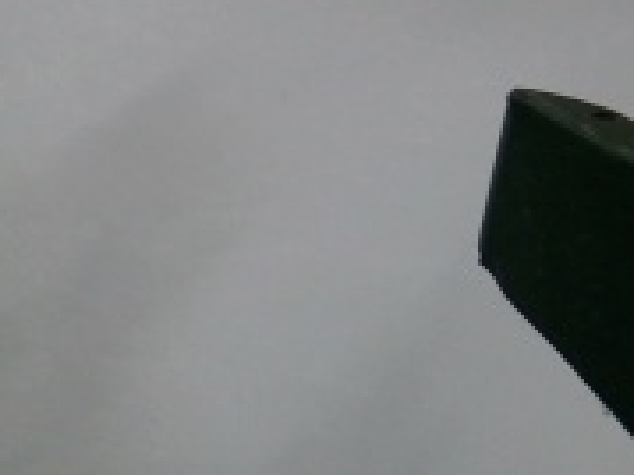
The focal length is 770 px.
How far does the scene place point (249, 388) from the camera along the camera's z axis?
0.165m

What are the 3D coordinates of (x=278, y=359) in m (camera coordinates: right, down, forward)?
(-0.009, 0.026, 0.170)

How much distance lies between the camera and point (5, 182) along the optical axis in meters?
0.156

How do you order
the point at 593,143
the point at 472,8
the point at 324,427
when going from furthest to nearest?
the point at 472,8 → the point at 324,427 → the point at 593,143

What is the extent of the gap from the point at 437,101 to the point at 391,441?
0.091 m

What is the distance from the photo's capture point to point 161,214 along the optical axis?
17.0 cm

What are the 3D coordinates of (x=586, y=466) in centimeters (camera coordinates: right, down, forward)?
(6.0, 5.2, 19.4)

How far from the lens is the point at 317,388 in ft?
0.563

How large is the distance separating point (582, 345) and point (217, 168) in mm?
101

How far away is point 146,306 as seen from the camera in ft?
0.528

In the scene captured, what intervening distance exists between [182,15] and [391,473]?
0.388ft

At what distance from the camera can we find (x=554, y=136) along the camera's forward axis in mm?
101

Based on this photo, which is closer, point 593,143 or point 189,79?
point 593,143

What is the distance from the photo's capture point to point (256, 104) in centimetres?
19.0

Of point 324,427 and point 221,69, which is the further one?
point 221,69

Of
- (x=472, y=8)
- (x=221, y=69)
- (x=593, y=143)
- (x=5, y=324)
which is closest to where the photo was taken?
(x=593, y=143)

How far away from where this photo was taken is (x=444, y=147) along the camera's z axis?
210 millimetres

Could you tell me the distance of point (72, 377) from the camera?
0.490 ft

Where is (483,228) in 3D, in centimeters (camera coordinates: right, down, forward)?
(2.3, -0.1, 11.7)

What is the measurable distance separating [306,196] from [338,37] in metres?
0.049

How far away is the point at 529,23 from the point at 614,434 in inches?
4.58

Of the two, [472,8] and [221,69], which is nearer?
[221,69]

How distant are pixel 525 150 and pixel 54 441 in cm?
10.0
